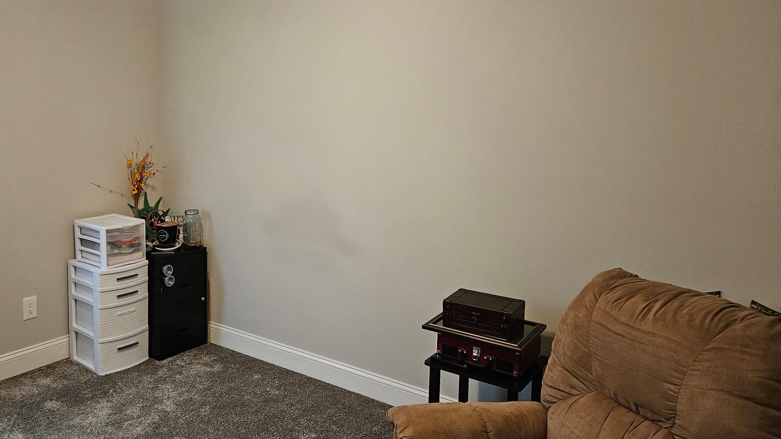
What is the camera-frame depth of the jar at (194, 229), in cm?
391.0
